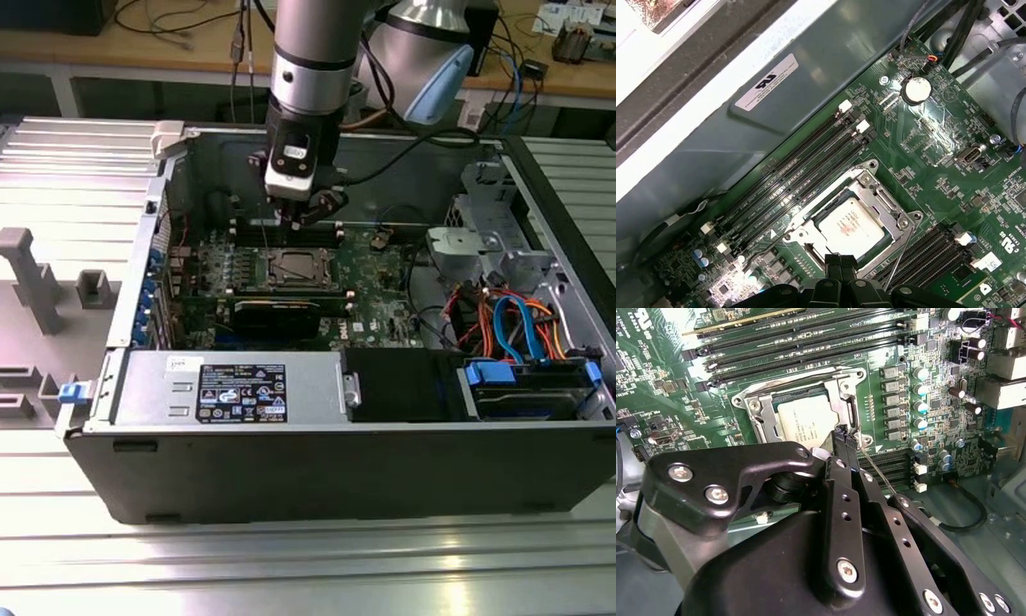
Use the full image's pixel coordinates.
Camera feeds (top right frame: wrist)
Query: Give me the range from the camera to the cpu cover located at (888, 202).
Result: approximately 8.0 inches
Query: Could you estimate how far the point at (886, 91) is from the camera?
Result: approximately 8.2 inches
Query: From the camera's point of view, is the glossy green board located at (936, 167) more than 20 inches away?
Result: no
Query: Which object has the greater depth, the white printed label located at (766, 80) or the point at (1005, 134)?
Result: the point at (1005, 134)
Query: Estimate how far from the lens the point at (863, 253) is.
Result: approximately 8.0 inches
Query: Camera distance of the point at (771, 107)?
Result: approximately 5.1 inches
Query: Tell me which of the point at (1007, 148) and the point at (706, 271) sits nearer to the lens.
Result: the point at (1007, 148)
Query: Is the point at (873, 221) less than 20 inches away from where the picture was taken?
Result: yes
